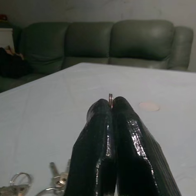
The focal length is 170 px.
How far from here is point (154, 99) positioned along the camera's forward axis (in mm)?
404

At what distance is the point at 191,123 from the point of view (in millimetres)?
306

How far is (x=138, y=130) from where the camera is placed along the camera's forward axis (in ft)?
0.216

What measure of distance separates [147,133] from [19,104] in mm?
360

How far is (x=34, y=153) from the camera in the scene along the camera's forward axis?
9.02 inches

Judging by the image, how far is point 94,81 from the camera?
54.7cm

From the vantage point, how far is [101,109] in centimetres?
8.1

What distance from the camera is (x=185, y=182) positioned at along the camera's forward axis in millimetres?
187

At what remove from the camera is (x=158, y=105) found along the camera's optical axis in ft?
1.224

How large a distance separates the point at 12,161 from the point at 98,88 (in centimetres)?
30.0

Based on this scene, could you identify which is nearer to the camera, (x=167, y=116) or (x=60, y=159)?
(x=60, y=159)

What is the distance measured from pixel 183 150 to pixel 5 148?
10.10 inches

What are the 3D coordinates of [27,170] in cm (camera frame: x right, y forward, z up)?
(-8.7, 20.2, -8.8)

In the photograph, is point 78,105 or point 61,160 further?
point 78,105

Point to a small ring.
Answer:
(111, 99)

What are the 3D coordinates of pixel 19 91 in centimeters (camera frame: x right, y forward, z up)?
(-21.1, 44.1, 1.7)

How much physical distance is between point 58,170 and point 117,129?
0.162 meters
